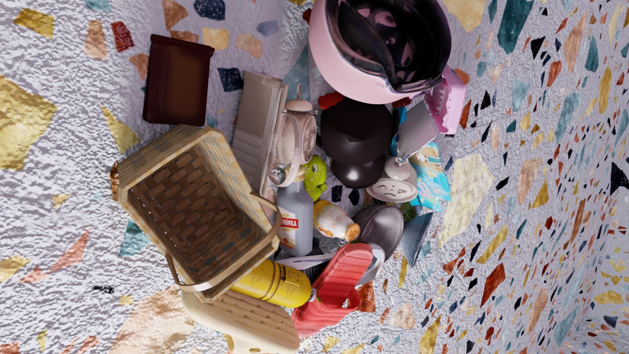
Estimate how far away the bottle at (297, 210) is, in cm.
80.8
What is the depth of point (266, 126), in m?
0.610
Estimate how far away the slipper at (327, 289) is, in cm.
86.4
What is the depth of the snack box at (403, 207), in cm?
105.7
